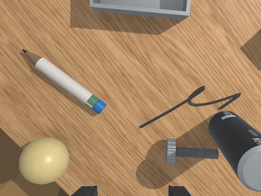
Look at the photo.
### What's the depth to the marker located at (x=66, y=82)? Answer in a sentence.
The marker located at (x=66, y=82) has a depth from the camera of 34.0 cm.

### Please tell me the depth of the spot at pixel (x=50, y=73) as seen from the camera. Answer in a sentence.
The depth of the spot at pixel (x=50, y=73) is 33.9 cm.

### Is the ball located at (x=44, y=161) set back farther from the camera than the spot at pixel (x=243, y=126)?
Yes.

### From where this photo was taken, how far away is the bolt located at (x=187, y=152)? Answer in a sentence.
The bolt located at (x=187, y=152) lies at roughly 34.2 cm from the camera.

